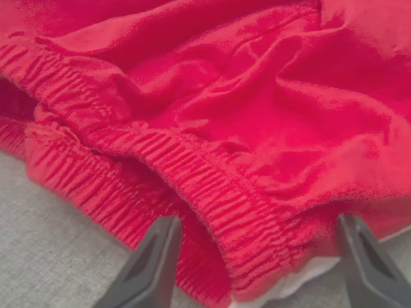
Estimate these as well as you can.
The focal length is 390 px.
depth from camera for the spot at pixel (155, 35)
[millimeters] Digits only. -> 187
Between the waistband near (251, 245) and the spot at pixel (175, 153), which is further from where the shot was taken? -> spot at pixel (175, 153)
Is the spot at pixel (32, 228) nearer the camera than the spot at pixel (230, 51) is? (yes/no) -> Yes
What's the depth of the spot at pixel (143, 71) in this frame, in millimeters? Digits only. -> 181
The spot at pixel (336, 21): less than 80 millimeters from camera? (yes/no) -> No
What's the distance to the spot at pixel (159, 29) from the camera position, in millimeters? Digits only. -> 188
